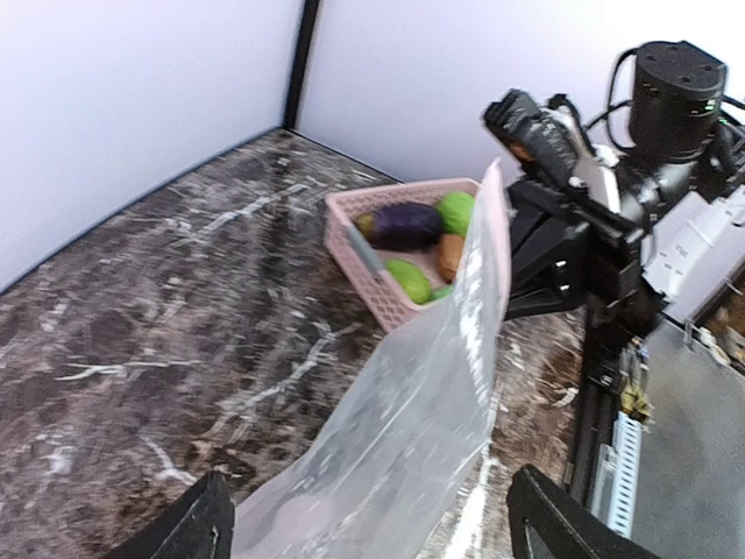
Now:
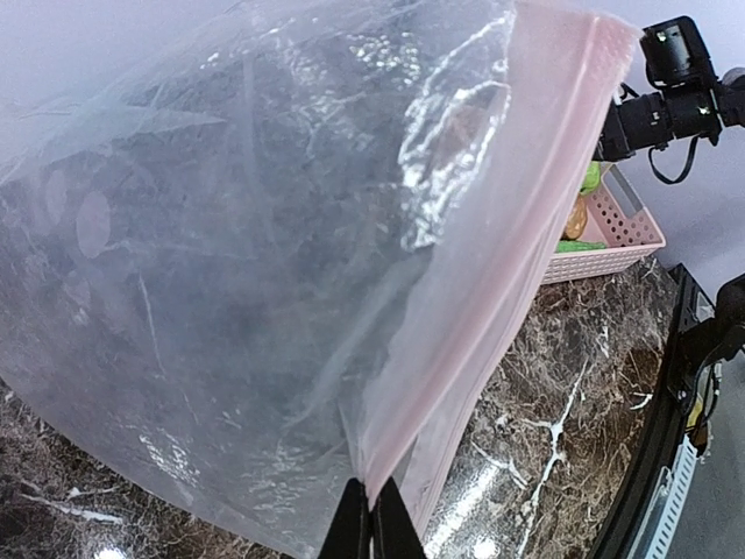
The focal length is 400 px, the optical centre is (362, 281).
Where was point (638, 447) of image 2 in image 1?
[573, 437]
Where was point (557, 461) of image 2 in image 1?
[491, 467]
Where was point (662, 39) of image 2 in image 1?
moved
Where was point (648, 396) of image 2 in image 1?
[573, 391]
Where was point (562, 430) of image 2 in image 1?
[491, 440]
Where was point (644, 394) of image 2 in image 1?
[566, 389]
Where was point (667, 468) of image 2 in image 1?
[607, 445]
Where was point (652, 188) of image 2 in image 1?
hidden
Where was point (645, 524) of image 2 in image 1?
[599, 499]
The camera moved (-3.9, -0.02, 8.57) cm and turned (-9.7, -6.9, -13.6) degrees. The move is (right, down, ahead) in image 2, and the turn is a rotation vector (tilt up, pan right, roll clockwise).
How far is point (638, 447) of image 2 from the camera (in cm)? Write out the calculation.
Match in image 1: (573, 437)
Lens distortion: too large to triangulate
Estimated depth ≈ 35.2 cm
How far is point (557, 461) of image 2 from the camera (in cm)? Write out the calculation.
Match in image 1: (491, 467)
Lens distortion: too large to triangulate
Estimated depth ≈ 32.1 cm
